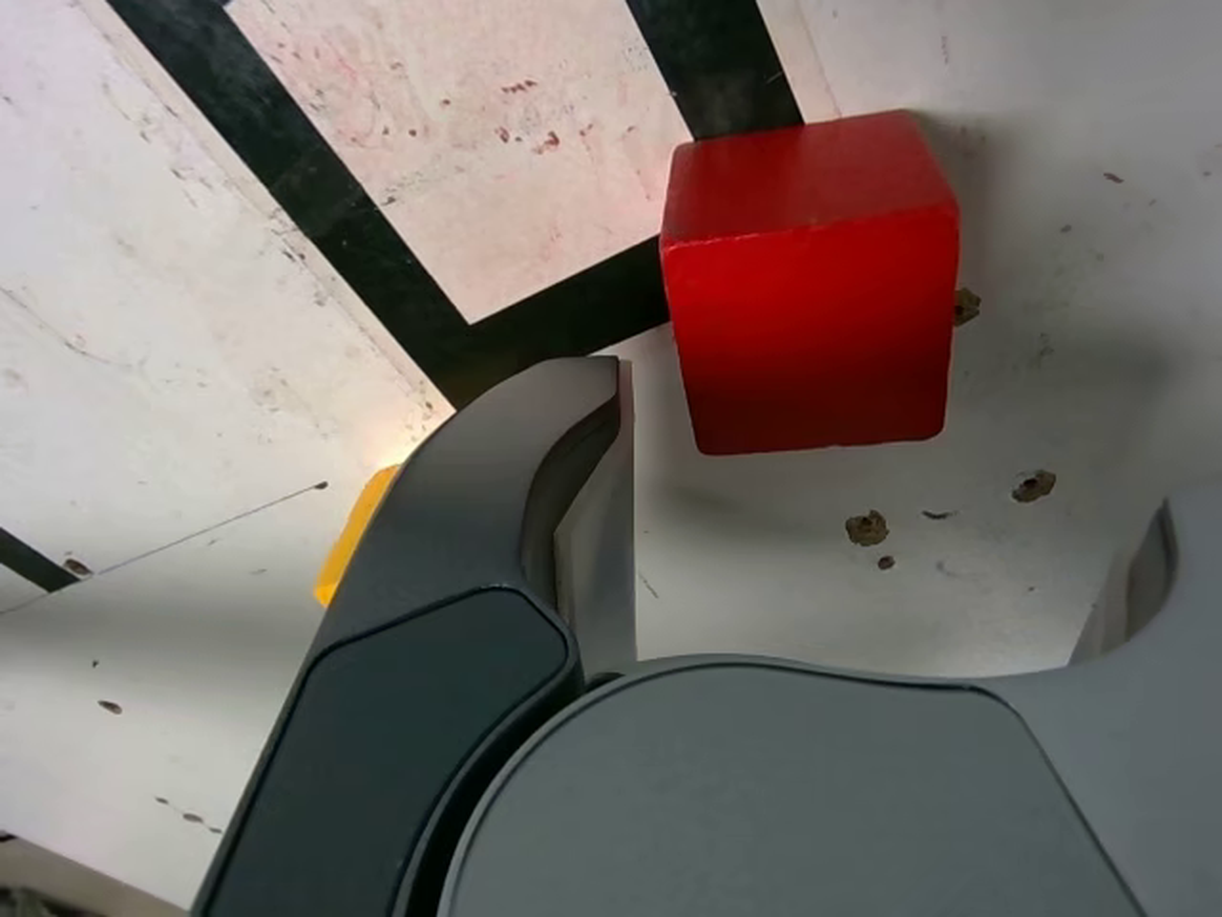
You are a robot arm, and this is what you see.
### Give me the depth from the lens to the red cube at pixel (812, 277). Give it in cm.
roughly 10.3 centimeters

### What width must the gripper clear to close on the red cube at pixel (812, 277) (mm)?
roughly 39 millimeters

